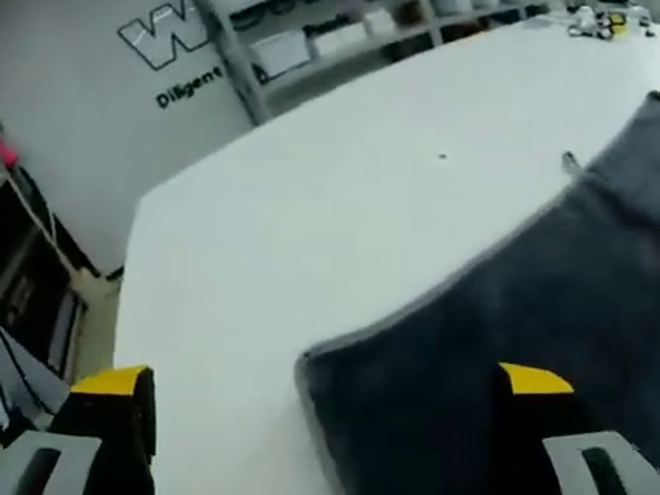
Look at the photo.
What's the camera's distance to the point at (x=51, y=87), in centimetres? The point at (x=51, y=87) sits about 143.7 cm away.
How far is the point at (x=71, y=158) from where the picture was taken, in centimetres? It's about 172.3 cm away.
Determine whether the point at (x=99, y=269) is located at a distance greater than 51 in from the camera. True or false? true
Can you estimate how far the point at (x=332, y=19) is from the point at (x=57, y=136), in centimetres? Just about 234.1 cm.
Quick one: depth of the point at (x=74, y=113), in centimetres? It's about 162.4 cm away.
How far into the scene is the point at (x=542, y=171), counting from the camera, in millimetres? Depth: 304 mm.
